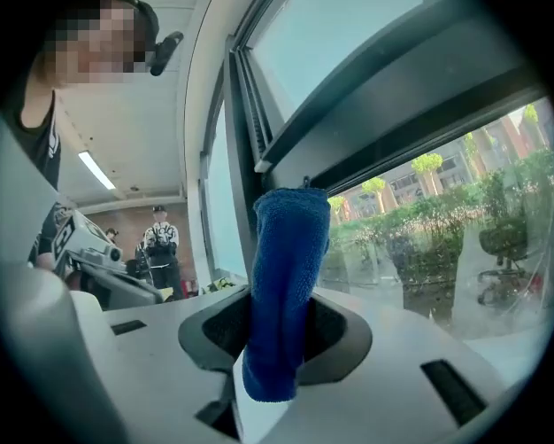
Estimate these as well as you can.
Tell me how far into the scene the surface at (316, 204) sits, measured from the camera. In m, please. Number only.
0.086
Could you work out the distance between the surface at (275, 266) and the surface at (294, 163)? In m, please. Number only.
0.173
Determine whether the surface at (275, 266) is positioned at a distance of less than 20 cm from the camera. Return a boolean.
True
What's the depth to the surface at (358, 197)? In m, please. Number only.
0.208
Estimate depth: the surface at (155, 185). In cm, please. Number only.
265.4
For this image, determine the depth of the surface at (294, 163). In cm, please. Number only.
20.1
